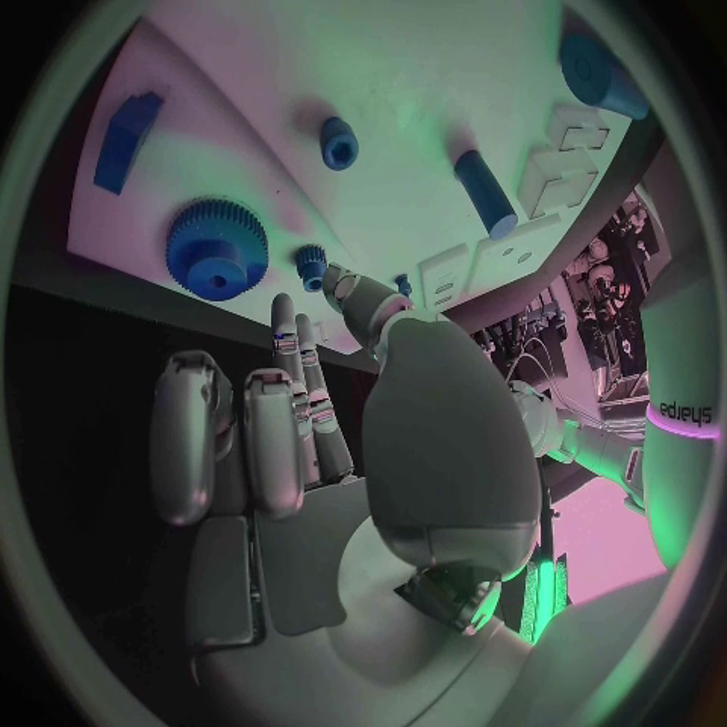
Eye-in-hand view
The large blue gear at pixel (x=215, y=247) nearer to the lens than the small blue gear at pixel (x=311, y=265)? Yes.
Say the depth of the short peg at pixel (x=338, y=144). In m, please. 0.05 m.
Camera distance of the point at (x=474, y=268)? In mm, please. 204 mm.
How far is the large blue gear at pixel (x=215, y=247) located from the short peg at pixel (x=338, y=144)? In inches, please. 3 in.
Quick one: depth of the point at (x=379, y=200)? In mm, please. 98 mm.
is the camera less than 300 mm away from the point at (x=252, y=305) Yes.
